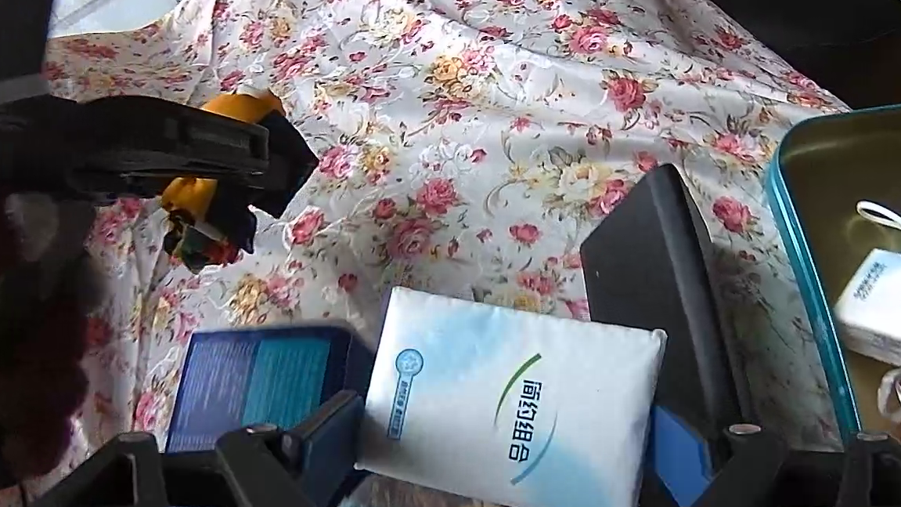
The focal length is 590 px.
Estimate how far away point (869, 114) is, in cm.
27.0
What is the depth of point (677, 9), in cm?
43.4
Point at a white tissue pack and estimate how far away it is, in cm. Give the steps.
Location: (491, 404)
Edges: (370, 383), (646, 431)
Apparent span = √((646 - 370)² + (431 - 383)²) = 280 px
Actual span ≈ 6.3 cm
Distance = focal length · actual span / apparent span = 590 · 6.3 / 280 = 13.3 cm
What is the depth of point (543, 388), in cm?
12.5
